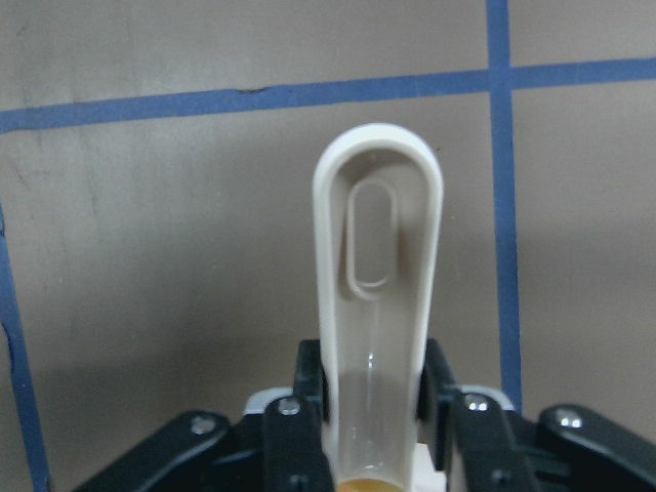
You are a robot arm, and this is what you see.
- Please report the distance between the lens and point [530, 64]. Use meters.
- The camera is 0.213 meters from point [530, 64].
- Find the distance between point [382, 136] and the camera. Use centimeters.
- It's about 13.8 centimeters away.
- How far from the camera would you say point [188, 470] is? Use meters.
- I'd estimate 0.094 meters.
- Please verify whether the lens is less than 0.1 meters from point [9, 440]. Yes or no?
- no
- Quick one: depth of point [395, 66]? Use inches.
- Maybe 8.4 inches.
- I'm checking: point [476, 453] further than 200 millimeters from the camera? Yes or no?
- no
